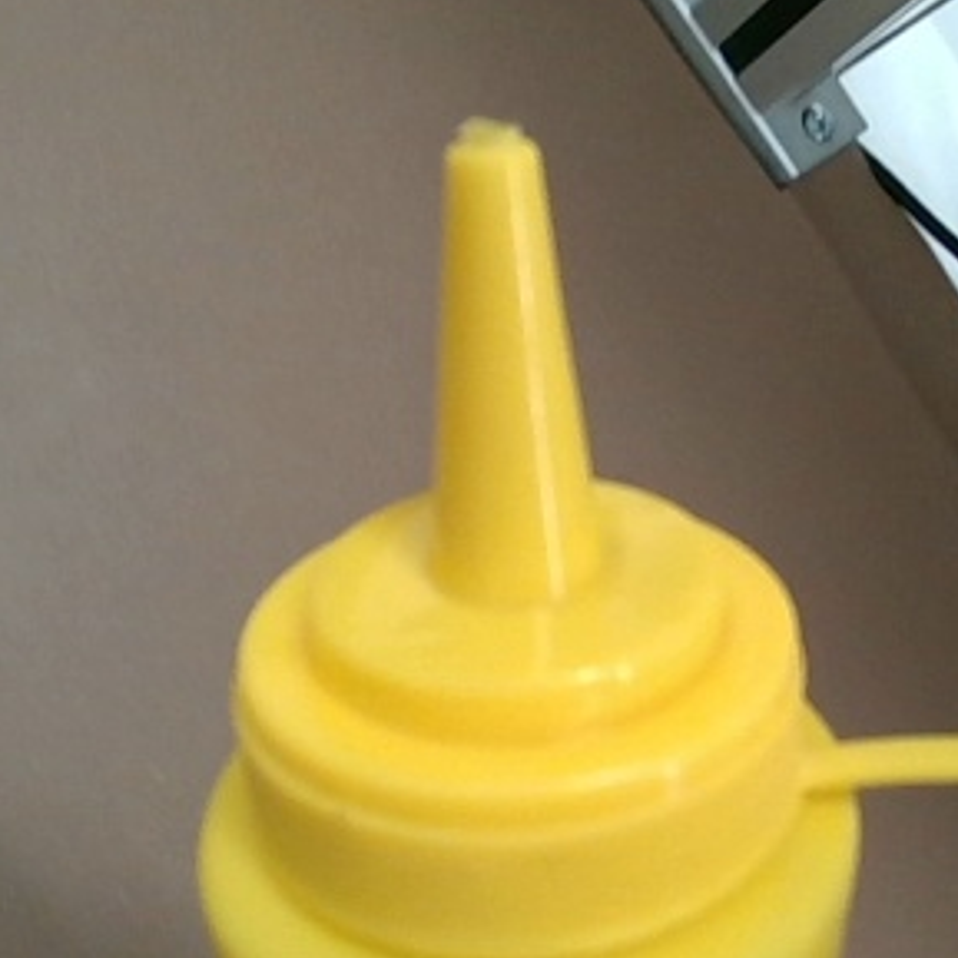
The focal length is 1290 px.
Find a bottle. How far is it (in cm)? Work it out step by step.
Position in the image: (532, 866)
Edge pixels: (237, 702), (803, 702)
Size in pixels = 803 - 237 = 566 px
True size ≈ 3.7 cm
Distance = focal length × true size / size in pixels = 1290 × 3.7 / 566 = 8.4 cm
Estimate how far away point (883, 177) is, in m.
0.413
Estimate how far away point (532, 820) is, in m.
0.077
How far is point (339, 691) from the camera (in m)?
0.081
